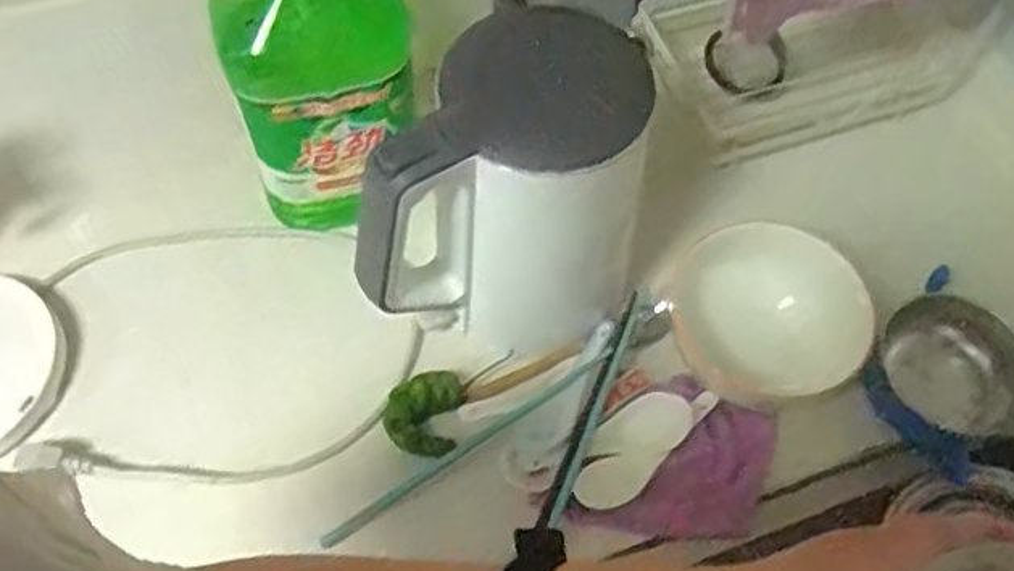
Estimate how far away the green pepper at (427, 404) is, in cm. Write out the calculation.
Edge pixels: (428, 370), (428, 458)
Actual size ≈ 6.2 cm
Size in pixels = 458 - 370 = 88 px
Focal length ≈ 910 px
Distance = focal length × actual size / size in pixels = 910 × 6.2 / 88 = 64.1 cm
